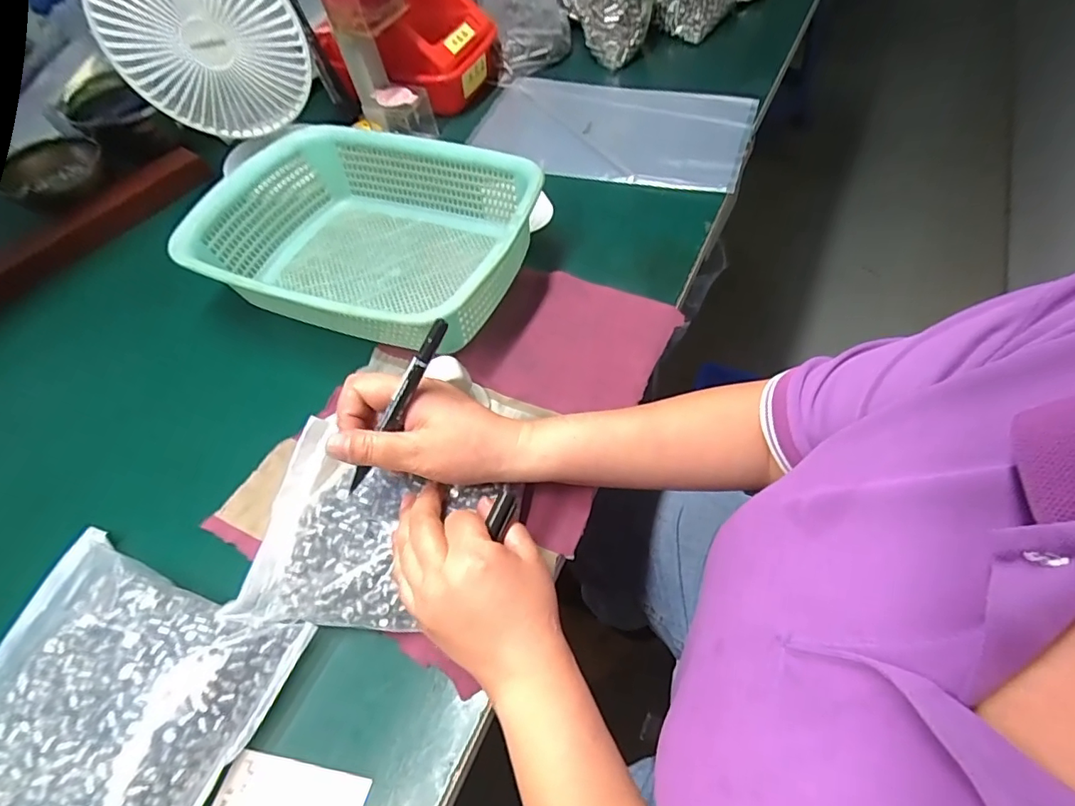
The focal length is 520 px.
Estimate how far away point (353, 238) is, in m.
0.459
